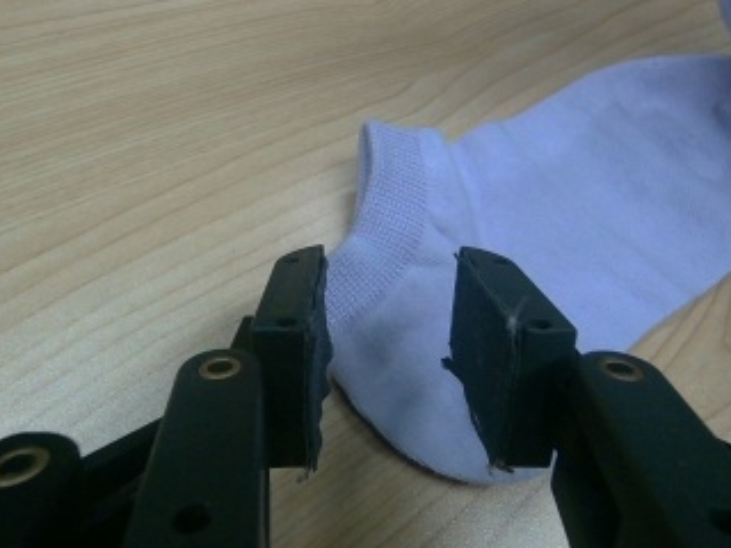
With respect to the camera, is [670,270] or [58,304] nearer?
[58,304]

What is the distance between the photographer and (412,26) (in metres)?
0.202

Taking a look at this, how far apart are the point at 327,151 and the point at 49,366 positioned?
0.320 ft

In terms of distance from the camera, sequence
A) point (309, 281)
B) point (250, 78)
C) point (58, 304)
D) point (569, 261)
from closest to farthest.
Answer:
point (309, 281), point (58, 304), point (569, 261), point (250, 78)

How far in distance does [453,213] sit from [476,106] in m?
0.062

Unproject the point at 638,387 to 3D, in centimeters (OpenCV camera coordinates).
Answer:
(3.6, 1.5, 6.7)

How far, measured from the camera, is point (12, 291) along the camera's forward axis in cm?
11.7

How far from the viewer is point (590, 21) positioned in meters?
0.224

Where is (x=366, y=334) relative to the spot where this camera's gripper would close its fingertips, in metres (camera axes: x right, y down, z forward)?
(-0.005, 0.007, 0.007)

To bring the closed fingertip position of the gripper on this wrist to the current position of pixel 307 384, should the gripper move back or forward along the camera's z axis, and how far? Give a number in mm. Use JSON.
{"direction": "back", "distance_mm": 42}

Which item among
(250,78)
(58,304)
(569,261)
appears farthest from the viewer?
(250,78)

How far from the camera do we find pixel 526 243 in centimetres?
14.6

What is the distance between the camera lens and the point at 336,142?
16.0cm

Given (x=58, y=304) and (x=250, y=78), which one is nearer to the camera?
(x=58, y=304)

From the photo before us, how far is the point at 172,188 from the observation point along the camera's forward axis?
141 mm

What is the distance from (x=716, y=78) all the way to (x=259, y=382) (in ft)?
0.691

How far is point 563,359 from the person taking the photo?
7.4 cm

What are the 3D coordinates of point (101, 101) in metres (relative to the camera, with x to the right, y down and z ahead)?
(-0.085, -0.055, 0.155)

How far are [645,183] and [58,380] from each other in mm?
180

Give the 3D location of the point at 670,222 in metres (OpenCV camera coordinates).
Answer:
(0.096, -0.016, 0.160)

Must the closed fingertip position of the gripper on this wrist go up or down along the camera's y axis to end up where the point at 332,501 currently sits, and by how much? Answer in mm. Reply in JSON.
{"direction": "down", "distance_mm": 40}

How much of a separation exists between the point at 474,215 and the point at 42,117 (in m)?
0.135

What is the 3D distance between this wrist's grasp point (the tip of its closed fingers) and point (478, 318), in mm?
30

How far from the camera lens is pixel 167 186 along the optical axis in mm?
141

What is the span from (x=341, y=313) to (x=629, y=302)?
0.267 ft

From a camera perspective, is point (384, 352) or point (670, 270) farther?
point (670, 270)

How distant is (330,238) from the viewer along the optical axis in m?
0.140
